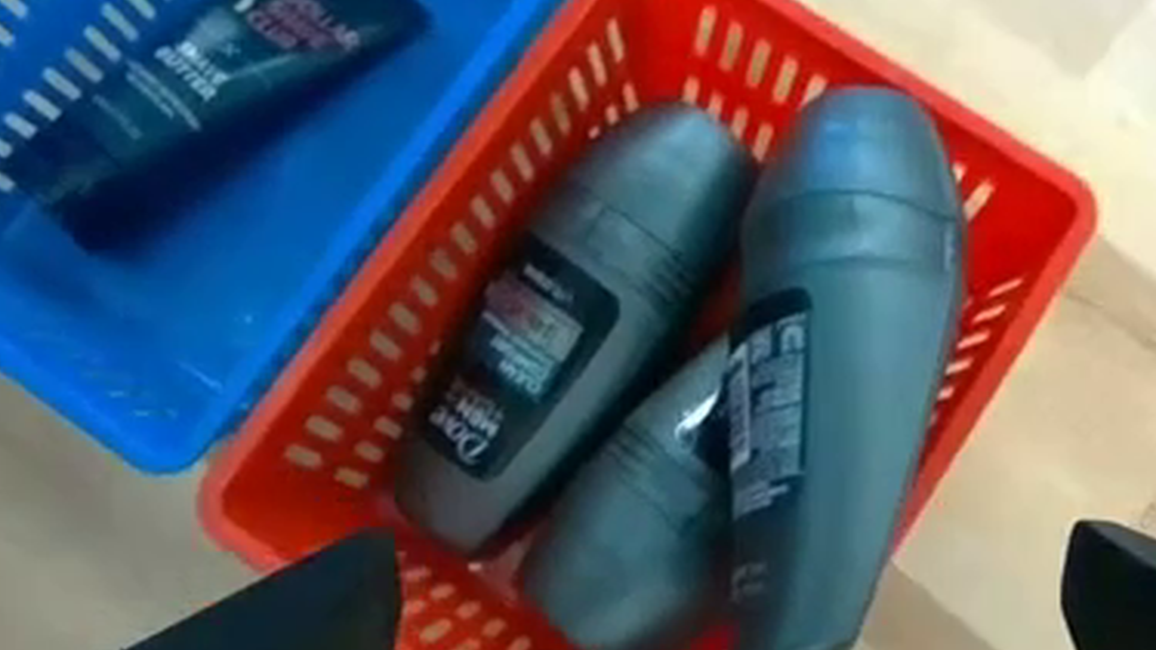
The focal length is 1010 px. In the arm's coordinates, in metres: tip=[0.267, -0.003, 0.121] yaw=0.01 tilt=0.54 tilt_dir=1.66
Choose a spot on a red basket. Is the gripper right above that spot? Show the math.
Red basket: at (975, 170)
Where the gripper would land: (742, 586)
Gap right in the picture ≈ 0.047 m
Gap up in the picture ≈ 0.081 m
Picture right, in the arm's axes = (cos(yaw), sin(yaw)) = (cos(0.01), sin(0.01)) = (1.000, 0.010)
Picture up, in the arm's axes = (-sin(yaw), cos(yaw)) = (-0.010, 1.000)
Move = gap right × picture right + gap up × picture up = 0.047 × (1.000, 0.010) + 0.081 × (-0.010, 1.000) = (0.046, 0.081) m
Goal = tip + move = (0.267, -0.003) + (0.046, 0.081) = (0.313, 0.078) m
Distance to move = √(0.046² + 0.081²) = 0.093 m
Lined up (within 0.02 m)? 0.093 ≥ 0.02, so no
